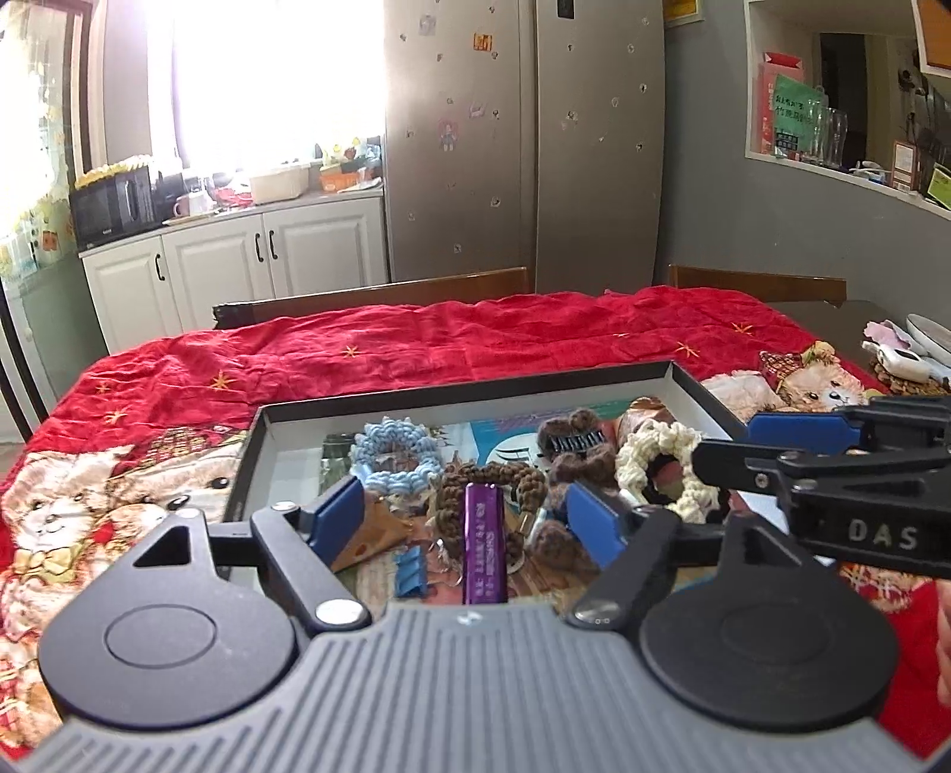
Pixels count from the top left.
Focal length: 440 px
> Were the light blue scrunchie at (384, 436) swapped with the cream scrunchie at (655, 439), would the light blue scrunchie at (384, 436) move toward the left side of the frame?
No.
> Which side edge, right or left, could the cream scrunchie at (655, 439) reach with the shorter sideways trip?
Right.
